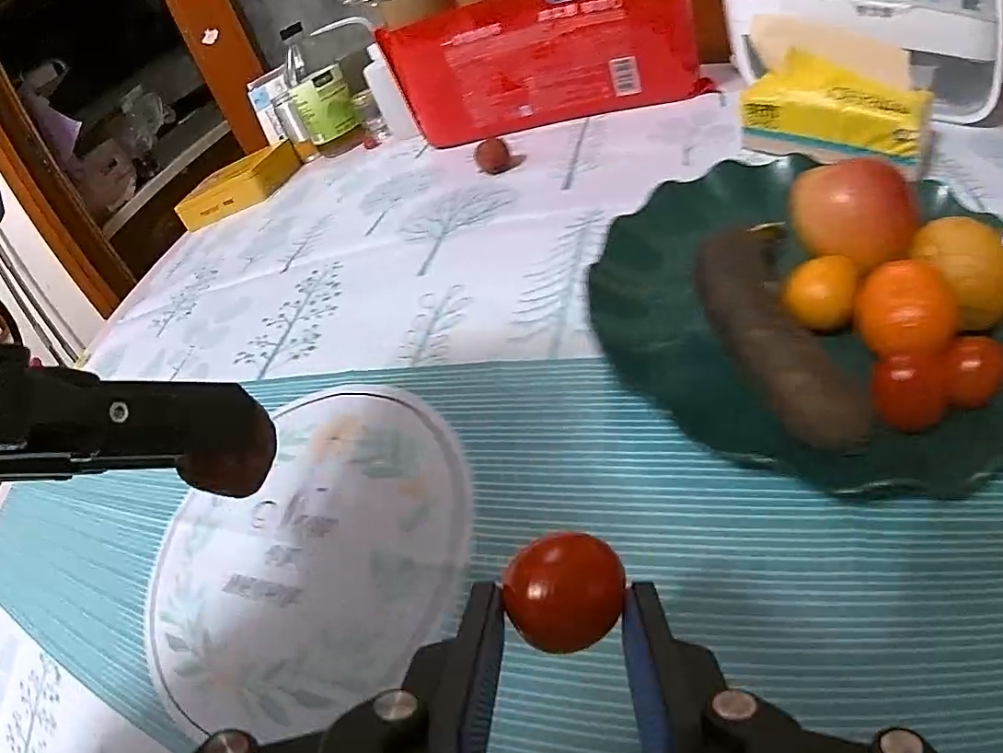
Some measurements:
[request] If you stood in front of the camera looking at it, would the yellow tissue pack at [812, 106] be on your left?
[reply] yes
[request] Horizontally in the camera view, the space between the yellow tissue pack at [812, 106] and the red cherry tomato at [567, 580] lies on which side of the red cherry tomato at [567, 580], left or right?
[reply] right
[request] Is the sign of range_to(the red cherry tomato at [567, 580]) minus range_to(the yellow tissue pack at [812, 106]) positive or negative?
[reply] negative
